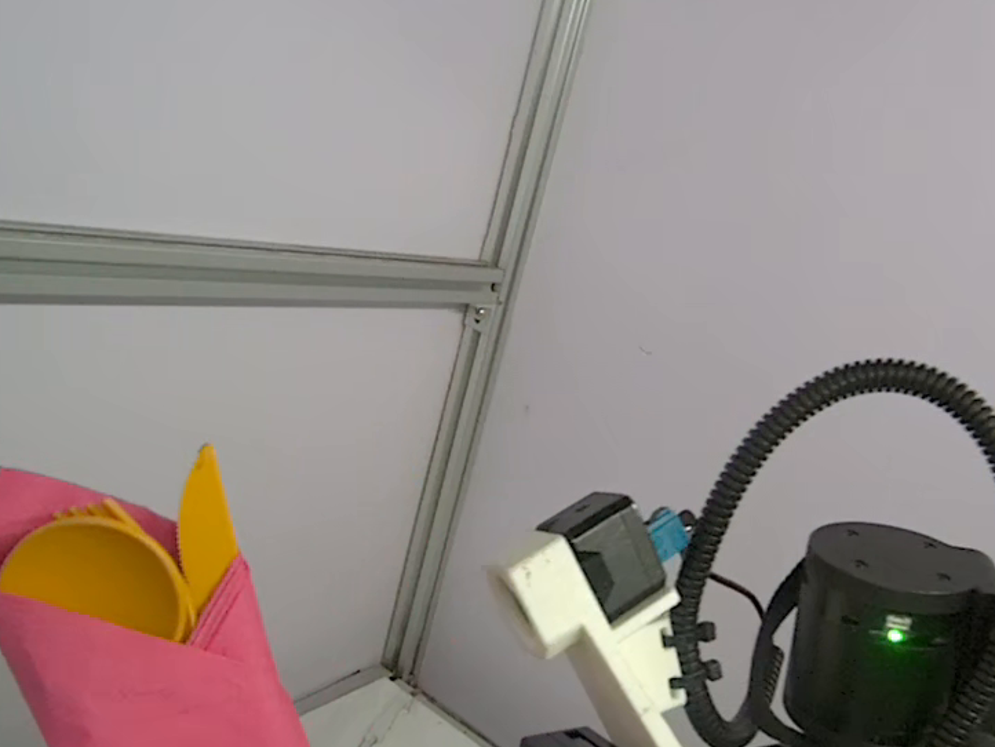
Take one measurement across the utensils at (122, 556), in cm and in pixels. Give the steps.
Real size ≈ 3.6 cm
Endpoints: (98, 503), (161, 638)
Size in pixels = sqrt((161 - 98)^2 + (638 - 503)^2) = 149 px
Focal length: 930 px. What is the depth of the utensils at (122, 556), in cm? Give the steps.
Distance from the camera = focal length * real size / size in pixels = 930 * 3.6 / 149 = 22.5 cm
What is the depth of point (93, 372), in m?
0.574
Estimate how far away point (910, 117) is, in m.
0.699
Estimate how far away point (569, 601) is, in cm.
27.7
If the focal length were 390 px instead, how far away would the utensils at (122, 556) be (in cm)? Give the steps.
Distance from the camera = focal length * real size / size in pixels = 390 * 3.6 / 149 = 9.4 cm
